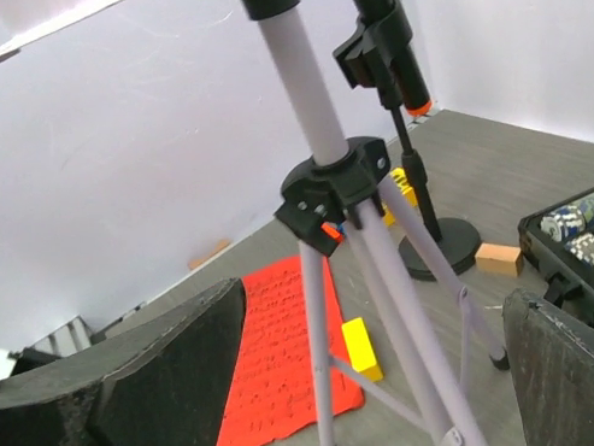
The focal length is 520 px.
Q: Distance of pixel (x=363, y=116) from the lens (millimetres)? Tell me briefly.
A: In this image, the depth of pixel (x=363, y=116) is roughly 1004 millimetres.
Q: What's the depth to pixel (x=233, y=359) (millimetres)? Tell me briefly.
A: In camera coordinates, pixel (x=233, y=359) has a depth of 146 millimetres.
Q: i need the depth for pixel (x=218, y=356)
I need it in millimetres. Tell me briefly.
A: Pixel (x=218, y=356) lies at roughly 133 millimetres from the camera.
